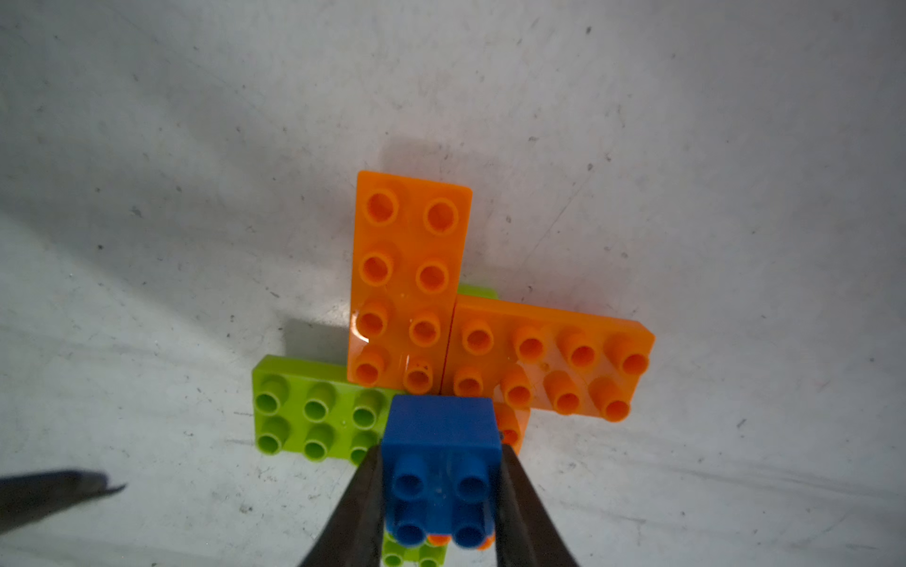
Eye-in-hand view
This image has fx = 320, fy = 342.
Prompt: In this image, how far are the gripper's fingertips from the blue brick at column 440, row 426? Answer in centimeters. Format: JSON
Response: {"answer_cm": 1.7}

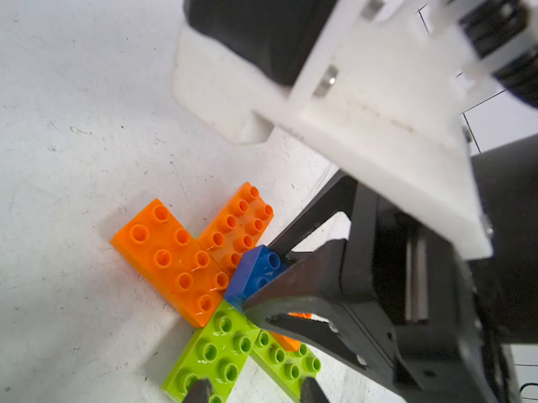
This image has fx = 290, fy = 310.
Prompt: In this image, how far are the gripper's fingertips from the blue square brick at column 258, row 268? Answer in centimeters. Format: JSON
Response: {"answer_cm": 6.5}

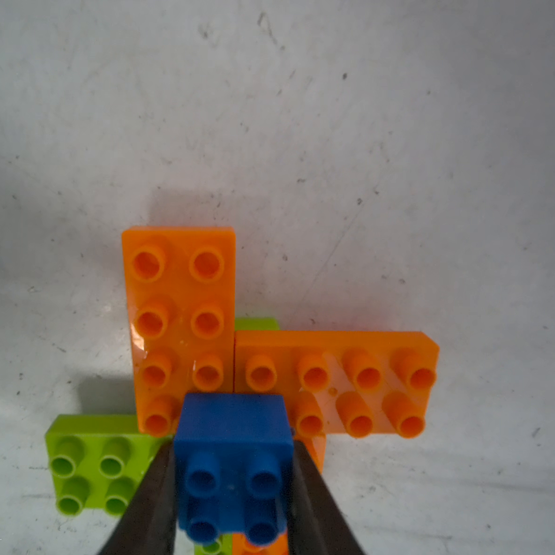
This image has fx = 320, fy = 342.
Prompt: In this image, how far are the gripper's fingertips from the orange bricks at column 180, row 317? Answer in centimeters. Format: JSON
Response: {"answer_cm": 4.5}

